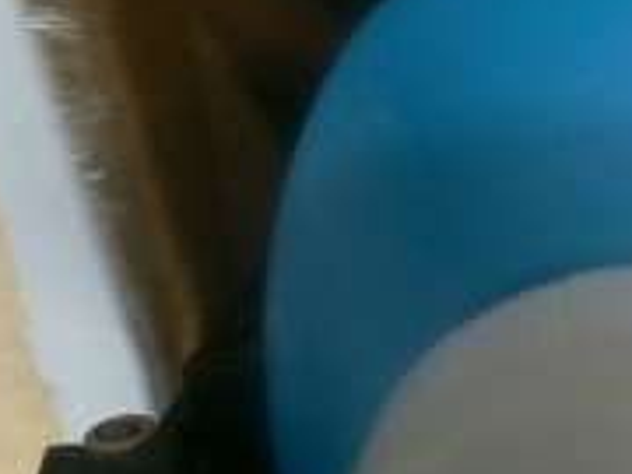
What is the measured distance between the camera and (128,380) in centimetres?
27.8

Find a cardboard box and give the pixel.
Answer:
(138, 194)

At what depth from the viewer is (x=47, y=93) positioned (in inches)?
9.87

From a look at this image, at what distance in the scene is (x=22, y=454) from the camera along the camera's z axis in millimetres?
311

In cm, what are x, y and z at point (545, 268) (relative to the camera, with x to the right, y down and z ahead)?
(2.4, 0.3, 7.6)

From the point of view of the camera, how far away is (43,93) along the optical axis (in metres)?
0.251

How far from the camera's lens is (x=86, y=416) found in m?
0.285

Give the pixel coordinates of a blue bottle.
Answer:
(612, 142)

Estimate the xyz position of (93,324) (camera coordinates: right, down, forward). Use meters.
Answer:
(-0.072, 0.030, 0.273)

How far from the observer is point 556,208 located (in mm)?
76

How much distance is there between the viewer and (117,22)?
0.245 feet

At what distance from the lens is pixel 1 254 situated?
0.930ft
